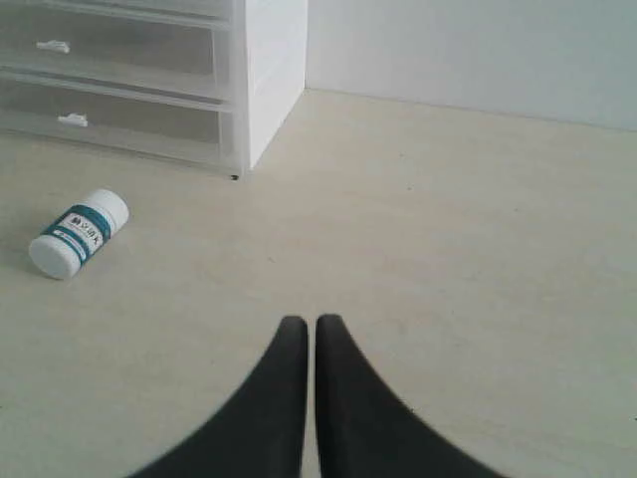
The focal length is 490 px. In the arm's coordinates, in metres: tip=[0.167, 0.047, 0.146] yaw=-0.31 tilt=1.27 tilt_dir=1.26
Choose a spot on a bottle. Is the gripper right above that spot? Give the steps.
Bottle: pixel (92, 221)
Spot straight below the gripper: below the picture
Error right in the picture ≈ -0.161 m
Error up in the picture ≈ 0.214 m
Picture right, in the arm's axes = (cos(yaw), sin(yaw)) = (cos(-0.31), sin(-0.31)) = (0.952, -0.305)
Picture up, in the arm's axes = (-sin(yaw), cos(yaw)) = (0.305, 0.952)
Move = error right × picture right + error up × picture up = -0.161 × (0.952, -0.305) + 0.214 × (0.305, 0.952) = (-0.088, 0.253) m
Target = tip + move = (0.167, 0.047) + (-0.088, 0.253) = (0.079, 0.300) m
Length of the move = √((-0.088)² + 0.253²) = 0.268 m
Lined up (within 0.02 m)? 0.268 ≥ 0.02, so no
